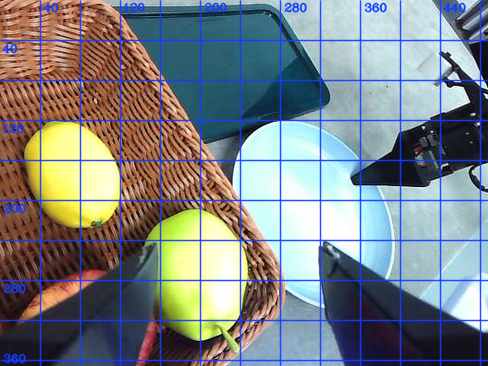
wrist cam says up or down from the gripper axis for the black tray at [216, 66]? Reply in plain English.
In the camera picture, the vertical way to aim at the black tray at [216, 66] is up.
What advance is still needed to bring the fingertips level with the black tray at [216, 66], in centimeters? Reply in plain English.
Only counting the approach direction, the black tray at [216, 66] is forward of the fingertip plane by 34.5 cm.
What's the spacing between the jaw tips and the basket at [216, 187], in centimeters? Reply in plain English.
Distance from the fingertips to the basket at [216, 187]: 18.2 cm.
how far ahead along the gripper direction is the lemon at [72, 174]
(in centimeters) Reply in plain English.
Looking down the gripper's axis, the fingertips are behind the lemon at [72, 174] by 12.7 cm.
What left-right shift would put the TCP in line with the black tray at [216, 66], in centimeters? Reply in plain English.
Seen from the wrist camera, the black tray at [216, 66] is offset from the fingertips by 2.6 cm left.
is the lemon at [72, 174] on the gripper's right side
No.
